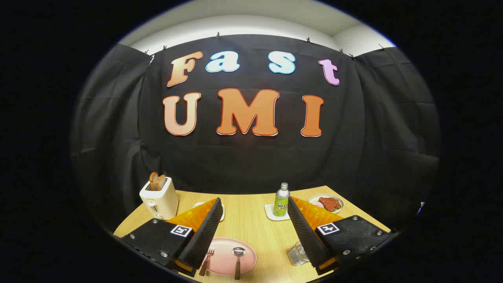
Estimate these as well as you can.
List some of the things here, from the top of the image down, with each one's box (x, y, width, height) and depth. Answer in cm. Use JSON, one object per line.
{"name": "orange letter", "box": [167, 51, 36, 36], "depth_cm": 60.9}
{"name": "blue letter", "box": [268, 51, 27, 23], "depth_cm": 64.6}
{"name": "blue letter", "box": [206, 51, 34, 21], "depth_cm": 62.8}
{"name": "orange letter", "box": [217, 88, 62, 48], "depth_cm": 69.5}
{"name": "orange letter", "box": [163, 93, 38, 43], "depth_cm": 66.0}
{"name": "orange letter", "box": [301, 95, 23, 42], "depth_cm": 74.0}
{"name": "bread slice", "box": [149, 172, 9, 19], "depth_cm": 42.0}
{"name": "bread slice", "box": [154, 175, 12, 16], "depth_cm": 41.4}
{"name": "white toaster", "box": [140, 177, 39, 43], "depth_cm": 35.2}
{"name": "green bottle", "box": [273, 182, 17, 35], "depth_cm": 46.2}
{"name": "white coaster", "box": [264, 204, 26, 17], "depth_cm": 55.1}

